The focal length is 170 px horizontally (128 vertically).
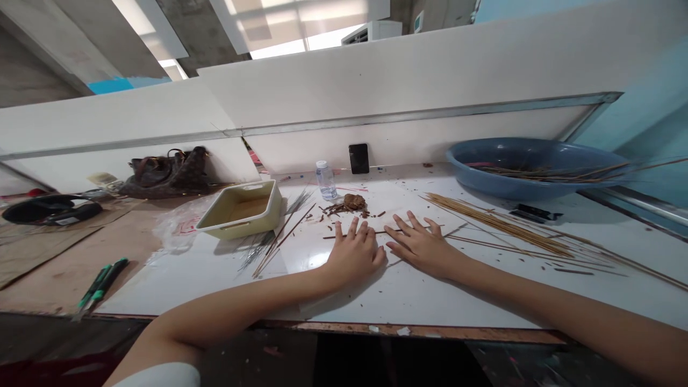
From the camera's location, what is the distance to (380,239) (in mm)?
414

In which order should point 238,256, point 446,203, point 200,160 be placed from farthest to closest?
point 200,160 → point 446,203 → point 238,256

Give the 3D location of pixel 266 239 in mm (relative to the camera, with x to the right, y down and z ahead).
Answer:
(-208, 172, 468)

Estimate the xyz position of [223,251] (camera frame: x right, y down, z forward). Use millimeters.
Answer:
(-320, 212, 456)

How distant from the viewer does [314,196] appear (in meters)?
0.63

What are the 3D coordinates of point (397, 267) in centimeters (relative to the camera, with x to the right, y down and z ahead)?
(12.1, 20.8, 35.2)

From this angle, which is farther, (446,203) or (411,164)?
(411,164)

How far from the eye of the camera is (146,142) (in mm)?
720

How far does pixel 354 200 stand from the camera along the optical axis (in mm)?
516

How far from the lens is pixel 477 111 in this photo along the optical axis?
543mm

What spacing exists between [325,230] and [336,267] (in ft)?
0.52

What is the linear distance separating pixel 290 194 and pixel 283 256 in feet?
1.12

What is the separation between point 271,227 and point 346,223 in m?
0.22

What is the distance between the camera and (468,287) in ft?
0.95

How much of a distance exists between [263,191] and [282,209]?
0.389 feet

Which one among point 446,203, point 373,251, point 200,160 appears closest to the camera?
point 373,251

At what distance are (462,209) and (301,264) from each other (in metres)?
0.48

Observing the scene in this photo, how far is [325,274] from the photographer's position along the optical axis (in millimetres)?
307

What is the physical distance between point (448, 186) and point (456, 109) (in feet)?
1.10

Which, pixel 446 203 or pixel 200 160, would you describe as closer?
pixel 446 203

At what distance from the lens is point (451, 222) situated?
17.16 inches

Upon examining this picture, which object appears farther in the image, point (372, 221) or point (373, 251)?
point (372, 221)

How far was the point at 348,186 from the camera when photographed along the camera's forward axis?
2.175 feet
